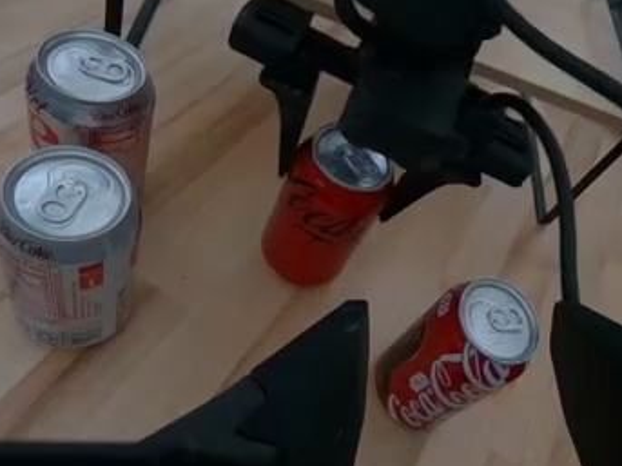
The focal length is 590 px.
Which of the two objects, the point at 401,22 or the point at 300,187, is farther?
the point at 300,187

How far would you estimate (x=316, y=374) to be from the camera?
0.075 m

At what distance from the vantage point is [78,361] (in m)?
0.378

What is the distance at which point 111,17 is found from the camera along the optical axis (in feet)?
1.394

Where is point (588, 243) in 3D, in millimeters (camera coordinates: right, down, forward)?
(281, 11, 559)

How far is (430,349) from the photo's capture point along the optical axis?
1.121 feet

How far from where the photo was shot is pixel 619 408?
74mm

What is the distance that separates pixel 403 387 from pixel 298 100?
0.192 m

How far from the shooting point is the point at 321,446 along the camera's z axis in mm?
72

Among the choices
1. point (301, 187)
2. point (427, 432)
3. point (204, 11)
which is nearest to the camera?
point (301, 187)

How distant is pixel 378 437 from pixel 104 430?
16.9 cm

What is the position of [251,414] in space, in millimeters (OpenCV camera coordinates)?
(-6, 20, 65)

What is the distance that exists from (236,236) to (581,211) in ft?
1.190

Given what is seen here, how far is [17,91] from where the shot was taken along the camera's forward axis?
46.8cm

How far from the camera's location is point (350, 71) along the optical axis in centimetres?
32.2

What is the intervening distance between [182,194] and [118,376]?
0.464 feet

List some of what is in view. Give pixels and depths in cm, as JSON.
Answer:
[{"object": "upright red Coca-Cola can", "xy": [325, 211], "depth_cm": 36.5}]

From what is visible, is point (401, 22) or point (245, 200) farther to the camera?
point (245, 200)
